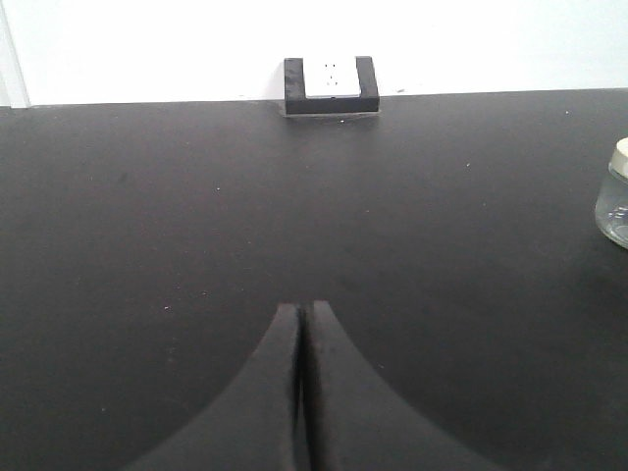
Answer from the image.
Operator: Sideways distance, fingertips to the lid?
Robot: Right: 10.2 inches
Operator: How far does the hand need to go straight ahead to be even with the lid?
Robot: Approximately 10.8 inches
